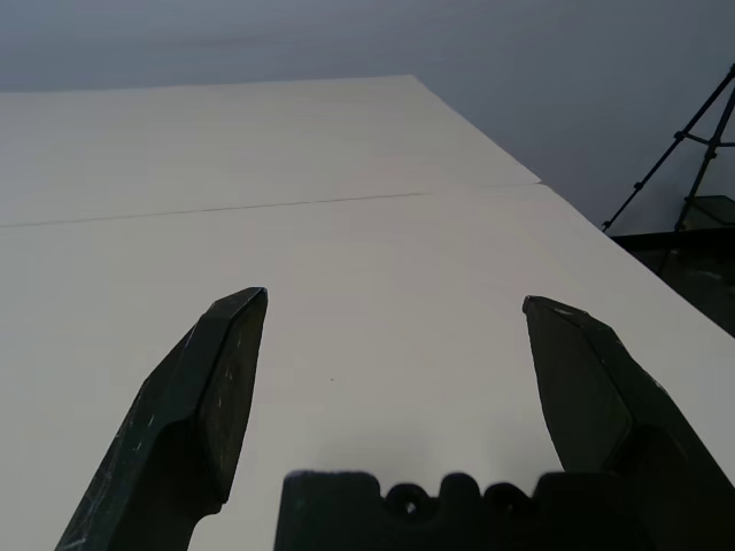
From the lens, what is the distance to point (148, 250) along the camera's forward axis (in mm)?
355

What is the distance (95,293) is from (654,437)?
13.11 inches

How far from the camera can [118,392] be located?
23.5 cm

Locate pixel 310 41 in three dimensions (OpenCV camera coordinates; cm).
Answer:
(-9.6, -44.2, 85.2)

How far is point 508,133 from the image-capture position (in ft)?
3.611

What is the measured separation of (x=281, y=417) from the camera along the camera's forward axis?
21.3cm

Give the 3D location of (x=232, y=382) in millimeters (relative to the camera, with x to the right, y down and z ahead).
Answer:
(-25, 21, 89)

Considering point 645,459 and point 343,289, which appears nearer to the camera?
point 645,459

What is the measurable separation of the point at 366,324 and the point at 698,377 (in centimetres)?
17.0

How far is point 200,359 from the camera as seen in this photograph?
3.20 inches

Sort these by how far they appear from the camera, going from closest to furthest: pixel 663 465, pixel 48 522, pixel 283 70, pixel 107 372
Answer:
pixel 663 465 < pixel 48 522 < pixel 107 372 < pixel 283 70

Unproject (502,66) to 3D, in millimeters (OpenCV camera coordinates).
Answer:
(313, -465, 998)

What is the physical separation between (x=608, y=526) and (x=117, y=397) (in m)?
0.239

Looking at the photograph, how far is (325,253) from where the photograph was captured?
333mm

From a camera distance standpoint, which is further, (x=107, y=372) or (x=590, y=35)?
(x=590, y=35)

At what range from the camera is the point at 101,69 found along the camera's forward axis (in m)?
0.769

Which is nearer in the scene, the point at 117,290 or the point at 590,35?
the point at 117,290

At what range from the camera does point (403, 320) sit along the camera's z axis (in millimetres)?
264

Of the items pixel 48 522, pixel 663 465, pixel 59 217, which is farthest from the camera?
pixel 59 217

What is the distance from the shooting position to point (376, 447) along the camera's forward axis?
0.195 m

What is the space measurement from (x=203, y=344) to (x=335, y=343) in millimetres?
169

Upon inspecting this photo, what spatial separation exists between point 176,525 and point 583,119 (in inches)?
51.03

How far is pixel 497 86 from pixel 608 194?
530 millimetres
